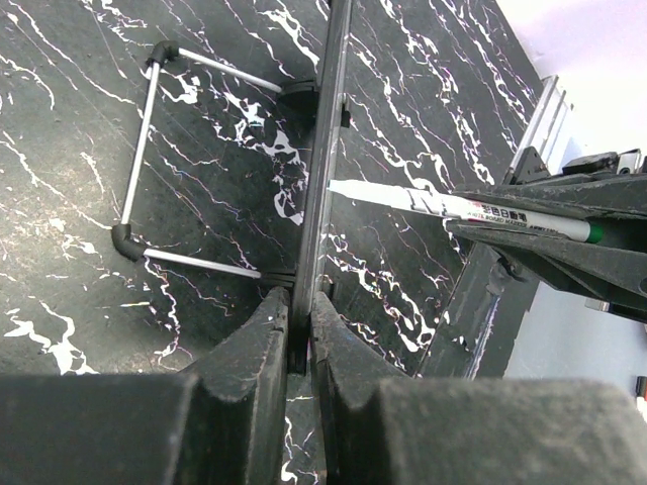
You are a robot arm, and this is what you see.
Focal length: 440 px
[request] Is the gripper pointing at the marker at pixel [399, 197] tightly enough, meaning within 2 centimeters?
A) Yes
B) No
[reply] B) No
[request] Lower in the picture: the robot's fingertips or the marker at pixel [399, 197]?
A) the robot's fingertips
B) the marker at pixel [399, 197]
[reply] A) the robot's fingertips
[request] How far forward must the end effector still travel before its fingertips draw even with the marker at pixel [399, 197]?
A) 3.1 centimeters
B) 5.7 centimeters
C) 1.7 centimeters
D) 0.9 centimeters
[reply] B) 5.7 centimeters
